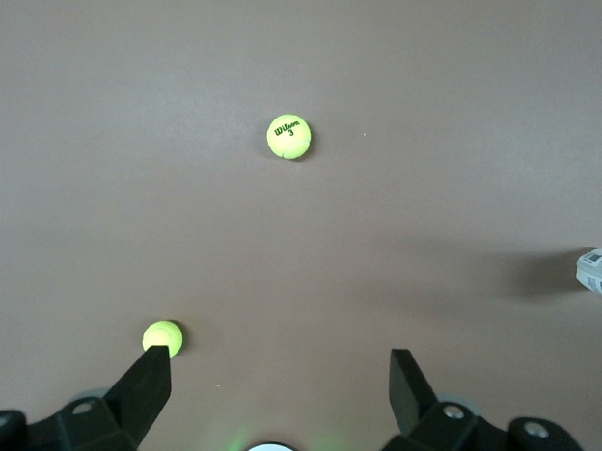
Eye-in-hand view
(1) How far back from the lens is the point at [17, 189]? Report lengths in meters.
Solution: around 0.679 m
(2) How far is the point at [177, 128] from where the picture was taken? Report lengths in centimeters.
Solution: around 64.0 cm
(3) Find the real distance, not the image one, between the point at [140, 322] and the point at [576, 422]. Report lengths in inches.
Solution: around 31.9 in
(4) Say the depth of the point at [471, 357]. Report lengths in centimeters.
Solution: around 65.3 cm
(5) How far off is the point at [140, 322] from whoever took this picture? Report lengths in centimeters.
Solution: around 69.7 cm
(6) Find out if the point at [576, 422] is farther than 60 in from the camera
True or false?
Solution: false
